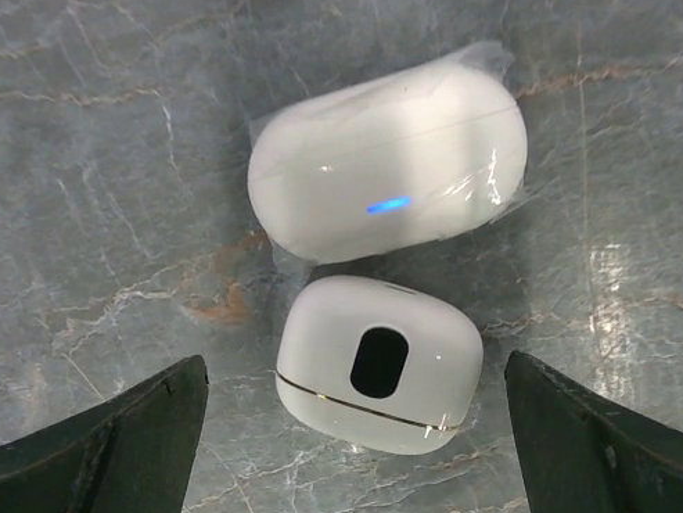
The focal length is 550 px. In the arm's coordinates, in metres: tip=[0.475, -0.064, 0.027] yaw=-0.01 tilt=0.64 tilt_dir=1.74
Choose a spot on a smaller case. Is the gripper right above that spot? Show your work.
Smaller case: at (380, 362)
Going straight down, the gripper lands at: (356, 365)
Error right in the picture ≈ 0.008 m
Error up in the picture ≈ 0.006 m
Picture right, in the arm's axes = (cos(yaw), sin(yaw)) = (cos(-0.01), sin(-0.01)) = (1.000, -0.010)
Picture up, in the arm's axes = (-sin(yaw), cos(yaw)) = (0.010, 1.000)
Move = error right × picture right + error up × picture up = 0.008 × (1.000, -0.010) + 0.006 × (0.010, 1.000) = (0.008, 0.006) m
Target = tip + move = (0.475, -0.064) + (0.008, 0.006) = (0.483, -0.058) m
Distance to move = √(0.008² + 0.006²) = 0.010 m
Lined up (within 0.02 m)? 0.010 < 0.02, so yes
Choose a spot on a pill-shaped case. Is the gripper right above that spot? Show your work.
Pill-shaped case: at (389, 168)
Going straight down, the gripper lands at: (356, 365)
Error right in the picture ≈ 0.010 m
Error up in the picture ≈ 0.053 m
Picture right, in the arm's axes = (cos(yaw), sin(yaw)) = (cos(-0.01), sin(-0.01)) = (1.000, -0.010)
Picture up, in the arm's axes = (-sin(yaw), cos(yaw)) = (0.010, 1.000)
Move = error right × picture right + error up × picture up = 0.010 × (1.000, -0.010) + 0.053 × (0.010, 1.000) = (0.011, 0.053) m
Target = tip + move = (0.475, -0.064) + (0.011, 0.053) = (0.486, -0.011) m
Distance to move = √(0.011² + 0.053²) = 0.054 m
Lined up (within 0.02 m)? 0.054 ≥ 0.02, so no
